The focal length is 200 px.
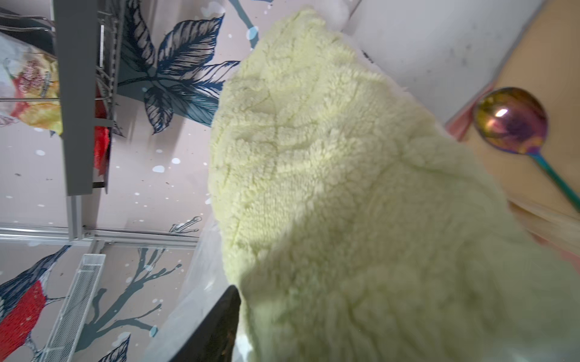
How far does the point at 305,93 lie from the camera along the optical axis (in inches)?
6.04

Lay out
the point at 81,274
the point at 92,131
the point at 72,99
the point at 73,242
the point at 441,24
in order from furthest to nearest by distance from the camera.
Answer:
the point at 73,242 > the point at 81,274 > the point at 92,131 > the point at 72,99 > the point at 441,24

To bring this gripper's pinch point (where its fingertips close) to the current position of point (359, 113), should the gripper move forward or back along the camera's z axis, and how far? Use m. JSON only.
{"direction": "forward", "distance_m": 0.023}

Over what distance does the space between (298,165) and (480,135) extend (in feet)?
0.610

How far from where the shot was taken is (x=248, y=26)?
0.431 m

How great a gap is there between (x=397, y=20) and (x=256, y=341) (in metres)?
0.402

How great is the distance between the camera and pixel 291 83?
167 millimetres

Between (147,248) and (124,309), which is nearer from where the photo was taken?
(124,309)

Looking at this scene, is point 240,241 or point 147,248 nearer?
point 240,241

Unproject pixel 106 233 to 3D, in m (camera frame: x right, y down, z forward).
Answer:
(-0.670, 0.187, 0.735)

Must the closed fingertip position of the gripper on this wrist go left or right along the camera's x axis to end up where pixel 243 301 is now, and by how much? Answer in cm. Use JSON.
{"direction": "left", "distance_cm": 2.3}

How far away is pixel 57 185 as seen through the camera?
0.570 meters

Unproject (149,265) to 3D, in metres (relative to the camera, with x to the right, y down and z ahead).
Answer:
(-0.545, 0.311, 0.779)

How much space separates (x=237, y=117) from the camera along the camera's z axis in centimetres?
16.0

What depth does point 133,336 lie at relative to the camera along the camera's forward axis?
645 millimetres

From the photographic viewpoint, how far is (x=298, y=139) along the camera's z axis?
0.432 ft

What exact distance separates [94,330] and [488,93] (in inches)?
39.62

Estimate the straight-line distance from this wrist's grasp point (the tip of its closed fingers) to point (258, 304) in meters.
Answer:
0.016

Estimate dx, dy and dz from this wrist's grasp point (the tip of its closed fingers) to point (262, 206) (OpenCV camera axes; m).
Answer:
(-0.017, -0.036, 0.020)

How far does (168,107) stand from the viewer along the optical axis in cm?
50.9

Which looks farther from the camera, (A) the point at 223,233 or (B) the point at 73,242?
(B) the point at 73,242

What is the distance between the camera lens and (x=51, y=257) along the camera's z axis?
0.643m

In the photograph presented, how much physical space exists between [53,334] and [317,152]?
2.843 feet

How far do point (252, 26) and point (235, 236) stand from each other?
1.522 feet

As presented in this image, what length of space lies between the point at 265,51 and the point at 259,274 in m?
0.188

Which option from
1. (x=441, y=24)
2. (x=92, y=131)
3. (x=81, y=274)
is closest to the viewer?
(x=441, y=24)

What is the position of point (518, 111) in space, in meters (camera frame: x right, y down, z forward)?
(0.182, -0.051, 0.162)
